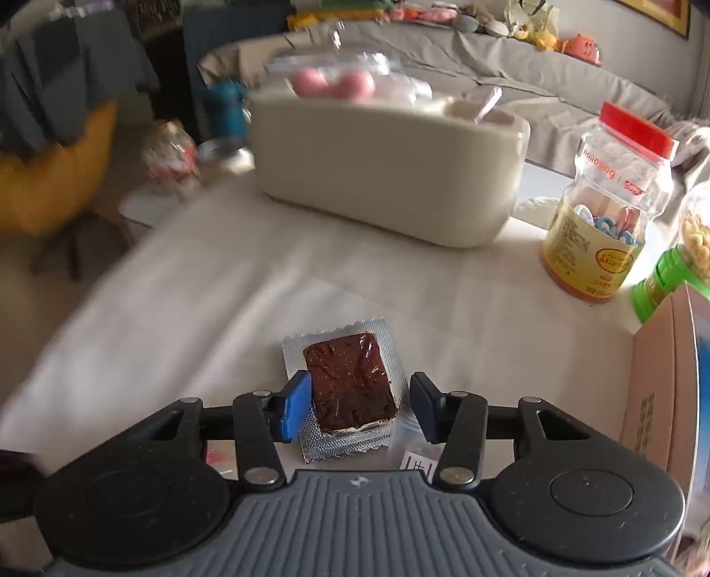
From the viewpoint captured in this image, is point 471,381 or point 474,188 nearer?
point 471,381

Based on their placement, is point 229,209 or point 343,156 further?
point 229,209

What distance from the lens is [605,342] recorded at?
190 mm

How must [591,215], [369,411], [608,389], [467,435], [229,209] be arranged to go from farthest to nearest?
[229,209] > [591,215] > [608,389] > [369,411] > [467,435]

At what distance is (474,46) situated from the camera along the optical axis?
51.28 inches

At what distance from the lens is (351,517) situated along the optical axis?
0.046 meters

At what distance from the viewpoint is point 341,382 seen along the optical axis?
136mm

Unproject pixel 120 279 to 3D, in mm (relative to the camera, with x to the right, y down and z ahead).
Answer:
(-205, -17, 226)

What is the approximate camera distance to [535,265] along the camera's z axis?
0.240m

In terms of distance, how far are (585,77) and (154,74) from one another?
2.053m

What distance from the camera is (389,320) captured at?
0.670ft

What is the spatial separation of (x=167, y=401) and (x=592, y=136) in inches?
13.10

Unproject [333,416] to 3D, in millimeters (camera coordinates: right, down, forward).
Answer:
(-11, 47, 128)

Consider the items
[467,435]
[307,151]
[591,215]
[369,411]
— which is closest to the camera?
[467,435]

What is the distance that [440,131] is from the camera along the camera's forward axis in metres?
0.187

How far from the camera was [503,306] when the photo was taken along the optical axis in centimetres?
21.2

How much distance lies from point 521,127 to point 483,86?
148.6 cm

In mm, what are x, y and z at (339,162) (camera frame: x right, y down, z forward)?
(-16, -105, 235)

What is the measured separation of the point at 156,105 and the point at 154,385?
2057 mm

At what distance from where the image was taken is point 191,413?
76 millimetres

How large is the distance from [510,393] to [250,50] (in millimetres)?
1866

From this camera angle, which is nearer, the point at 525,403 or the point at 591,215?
the point at 525,403

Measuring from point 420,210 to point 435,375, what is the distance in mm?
122
